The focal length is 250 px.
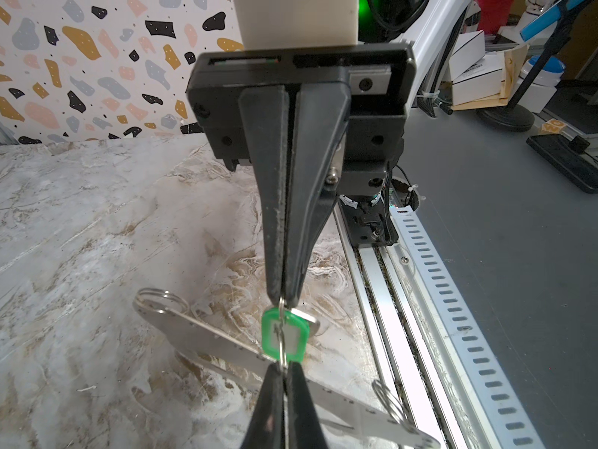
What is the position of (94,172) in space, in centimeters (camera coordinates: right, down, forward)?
(-40.5, -9.6, 48.4)

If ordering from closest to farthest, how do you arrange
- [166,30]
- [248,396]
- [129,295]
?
[248,396] → [129,295] → [166,30]

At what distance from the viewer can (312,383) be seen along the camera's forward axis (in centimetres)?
11.0

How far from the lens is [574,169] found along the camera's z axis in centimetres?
49.9

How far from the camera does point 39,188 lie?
1.480 ft

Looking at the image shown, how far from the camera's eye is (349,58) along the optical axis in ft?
0.37

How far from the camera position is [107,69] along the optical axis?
1.742 feet

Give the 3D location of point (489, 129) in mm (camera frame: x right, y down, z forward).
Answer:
(445, -208, 618)

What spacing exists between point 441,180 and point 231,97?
0.48 metres

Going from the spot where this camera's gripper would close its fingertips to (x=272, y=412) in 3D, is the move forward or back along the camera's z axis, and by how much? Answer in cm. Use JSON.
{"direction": "back", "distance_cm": 2.8}

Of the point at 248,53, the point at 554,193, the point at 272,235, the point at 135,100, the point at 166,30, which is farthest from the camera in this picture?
the point at 135,100

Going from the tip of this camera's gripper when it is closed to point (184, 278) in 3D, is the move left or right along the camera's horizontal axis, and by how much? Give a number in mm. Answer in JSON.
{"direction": "left", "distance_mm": 154}

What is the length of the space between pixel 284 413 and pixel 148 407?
0.26 meters

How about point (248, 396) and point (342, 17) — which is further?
point (248, 396)

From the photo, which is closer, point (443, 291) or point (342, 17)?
point (342, 17)

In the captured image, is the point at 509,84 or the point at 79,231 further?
the point at 509,84

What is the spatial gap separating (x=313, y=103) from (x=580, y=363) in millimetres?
401

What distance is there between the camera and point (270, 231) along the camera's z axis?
3.78 inches

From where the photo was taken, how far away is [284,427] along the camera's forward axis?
0.207ft

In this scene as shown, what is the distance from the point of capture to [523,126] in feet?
1.95

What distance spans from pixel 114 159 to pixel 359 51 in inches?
22.79

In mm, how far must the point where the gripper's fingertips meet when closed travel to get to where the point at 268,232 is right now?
51

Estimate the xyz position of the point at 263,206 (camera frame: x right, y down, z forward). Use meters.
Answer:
(-0.014, -0.006, 0.098)

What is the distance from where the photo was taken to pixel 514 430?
24.1 centimetres

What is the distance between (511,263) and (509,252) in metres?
0.02

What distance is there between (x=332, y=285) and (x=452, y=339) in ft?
0.48

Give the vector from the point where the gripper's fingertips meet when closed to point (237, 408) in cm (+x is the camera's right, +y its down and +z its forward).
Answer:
(-5.8, 11.9, 15.0)
